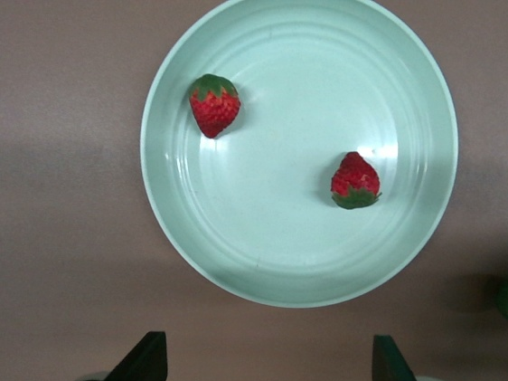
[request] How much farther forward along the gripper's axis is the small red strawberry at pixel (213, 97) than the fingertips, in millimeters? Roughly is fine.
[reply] around 51 millimetres
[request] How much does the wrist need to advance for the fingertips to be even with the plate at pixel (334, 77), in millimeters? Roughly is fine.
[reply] around 79 millimetres
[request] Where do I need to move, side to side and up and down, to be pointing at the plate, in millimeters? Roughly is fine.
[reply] right by 38 millimetres, up by 150 millimetres
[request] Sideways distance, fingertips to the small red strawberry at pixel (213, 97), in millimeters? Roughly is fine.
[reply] left by 36 millimetres
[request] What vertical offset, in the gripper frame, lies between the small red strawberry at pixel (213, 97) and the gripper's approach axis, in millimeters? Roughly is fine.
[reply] up by 131 millimetres
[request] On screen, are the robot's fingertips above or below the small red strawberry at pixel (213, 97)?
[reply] below
